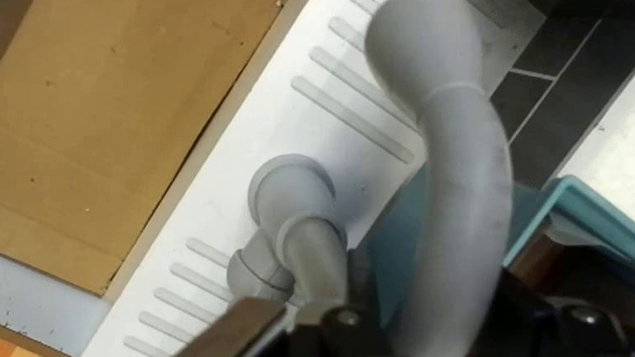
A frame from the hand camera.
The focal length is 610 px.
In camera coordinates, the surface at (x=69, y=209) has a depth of 44.5 centimeters.
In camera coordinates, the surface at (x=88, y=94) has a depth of 42.3 centimeters.
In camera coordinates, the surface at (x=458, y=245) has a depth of 13.5 centimeters.
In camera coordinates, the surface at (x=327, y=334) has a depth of 11.6 centimeters.
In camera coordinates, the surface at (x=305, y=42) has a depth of 33.7 centimeters.
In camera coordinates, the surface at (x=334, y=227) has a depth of 29.6 centimeters.
